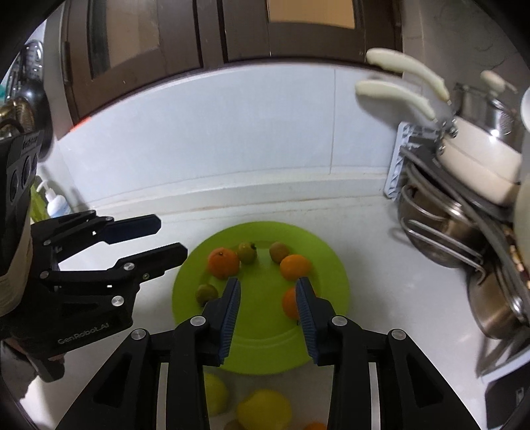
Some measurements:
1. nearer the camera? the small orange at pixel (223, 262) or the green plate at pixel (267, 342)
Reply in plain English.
Between the small orange at pixel (223, 262) and the green plate at pixel (267, 342), the one more in the foreground is the green plate.
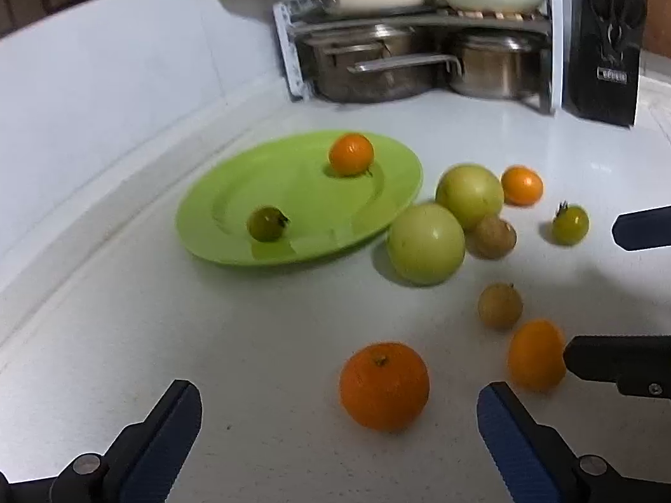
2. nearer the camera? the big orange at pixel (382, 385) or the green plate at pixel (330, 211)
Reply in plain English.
Between the big orange at pixel (382, 385) and the green plate at pixel (330, 211), the one more in the foreground is the big orange.
